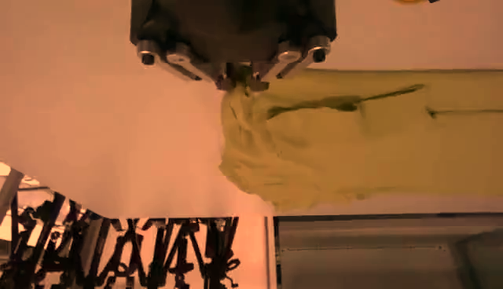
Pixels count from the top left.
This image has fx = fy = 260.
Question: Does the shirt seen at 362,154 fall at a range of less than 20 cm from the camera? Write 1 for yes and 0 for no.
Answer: 0

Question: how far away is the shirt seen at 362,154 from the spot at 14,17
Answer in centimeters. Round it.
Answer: 37 cm.

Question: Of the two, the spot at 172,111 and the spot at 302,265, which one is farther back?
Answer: The spot at 302,265.

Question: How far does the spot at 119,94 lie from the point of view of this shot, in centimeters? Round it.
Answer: 24 cm.

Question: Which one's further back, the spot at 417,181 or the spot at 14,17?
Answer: The spot at 417,181.

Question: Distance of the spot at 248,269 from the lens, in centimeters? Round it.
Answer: 129 cm.

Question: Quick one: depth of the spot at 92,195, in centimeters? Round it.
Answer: 47 cm.

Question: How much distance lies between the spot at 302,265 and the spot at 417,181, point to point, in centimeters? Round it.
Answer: 102 cm.

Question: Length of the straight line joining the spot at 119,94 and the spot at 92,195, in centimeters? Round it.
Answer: 32 cm.

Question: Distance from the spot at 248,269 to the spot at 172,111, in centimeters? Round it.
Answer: 123 cm.

